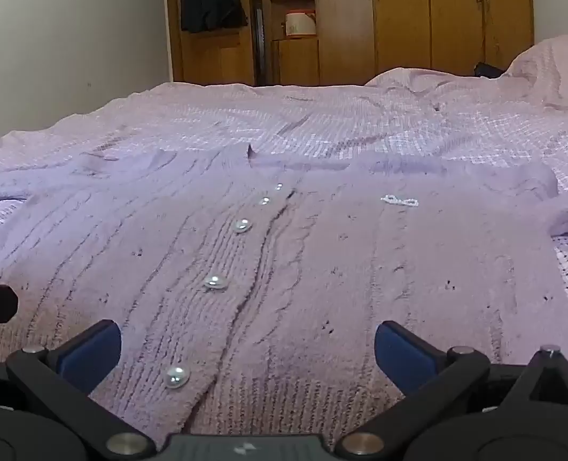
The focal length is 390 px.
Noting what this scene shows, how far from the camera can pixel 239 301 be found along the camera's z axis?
211 mm

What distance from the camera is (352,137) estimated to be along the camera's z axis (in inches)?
25.22

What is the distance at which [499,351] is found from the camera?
6.33 inches

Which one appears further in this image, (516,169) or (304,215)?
(516,169)

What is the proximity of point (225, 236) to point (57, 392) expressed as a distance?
0.697ft

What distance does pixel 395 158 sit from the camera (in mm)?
464

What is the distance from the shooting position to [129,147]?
0.62 meters

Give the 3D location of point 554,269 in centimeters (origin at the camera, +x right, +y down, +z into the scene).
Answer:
(16.9, 2.3, 20.5)

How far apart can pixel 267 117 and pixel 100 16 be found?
258.6 centimetres

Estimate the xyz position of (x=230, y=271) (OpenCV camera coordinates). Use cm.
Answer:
(-3.2, 2.4, 23.8)

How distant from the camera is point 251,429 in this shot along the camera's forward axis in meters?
0.15

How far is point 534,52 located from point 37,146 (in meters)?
1.76

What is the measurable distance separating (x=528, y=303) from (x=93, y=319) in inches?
9.58

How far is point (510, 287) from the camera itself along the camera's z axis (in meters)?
0.20

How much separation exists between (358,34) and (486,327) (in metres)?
3.02

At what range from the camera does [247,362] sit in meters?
0.17

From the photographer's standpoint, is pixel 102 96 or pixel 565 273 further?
pixel 102 96

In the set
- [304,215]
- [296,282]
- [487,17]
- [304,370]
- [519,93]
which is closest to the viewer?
[304,370]

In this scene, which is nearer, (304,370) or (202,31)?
(304,370)

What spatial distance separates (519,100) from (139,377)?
1333 mm

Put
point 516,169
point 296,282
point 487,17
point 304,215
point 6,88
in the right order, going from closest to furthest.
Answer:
point 296,282 → point 304,215 → point 516,169 → point 6,88 → point 487,17

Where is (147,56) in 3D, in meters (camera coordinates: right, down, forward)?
(-1.206, -1.592, 3.241)

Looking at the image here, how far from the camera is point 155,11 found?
3.26 m
